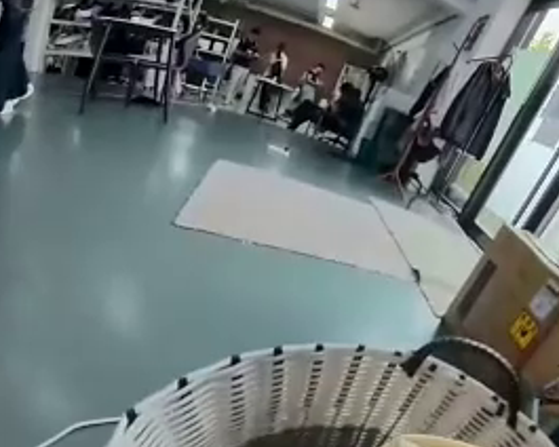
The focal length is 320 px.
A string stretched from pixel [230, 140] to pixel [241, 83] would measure 15.8 feet.
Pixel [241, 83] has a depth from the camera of 23.4 feet.
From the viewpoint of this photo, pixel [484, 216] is 7.9 feet away.
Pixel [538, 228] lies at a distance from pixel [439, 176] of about 5.9 feet.
